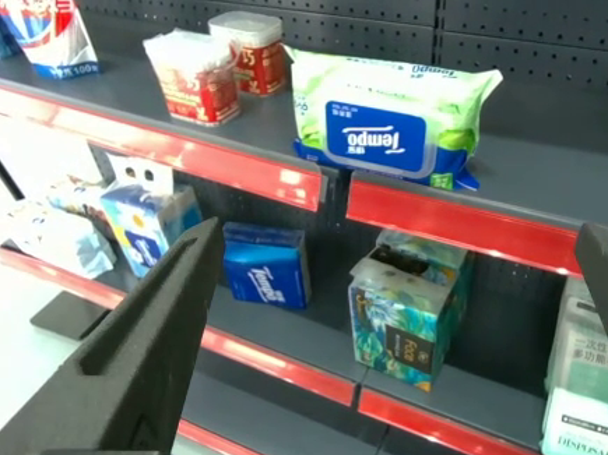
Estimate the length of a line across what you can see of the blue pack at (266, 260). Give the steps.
Actual size ≈ 12.8 cm
Edge pixels: (266, 228), (266, 302)
Apparent size = 302 - 228 = 74 px
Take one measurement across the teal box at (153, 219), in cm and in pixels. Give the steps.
Actual size ≈ 14.1 cm
Edge pixels: (117, 236), (196, 201)
Apparent size = √((196 - 117)² + (236 - 201)²) = 86 px
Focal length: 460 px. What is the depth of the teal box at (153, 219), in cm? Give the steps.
Depth = focal length · actual size / apparent size = 460 · 14.1 / 86 = 75.4 cm
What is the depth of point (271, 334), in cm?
75.8
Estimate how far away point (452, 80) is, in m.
0.377
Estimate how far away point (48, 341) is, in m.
1.231
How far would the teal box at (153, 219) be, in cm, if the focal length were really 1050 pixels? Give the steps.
Depth = focal length · actual size / apparent size = 1050 · 14.1 / 86 = 172.2 cm
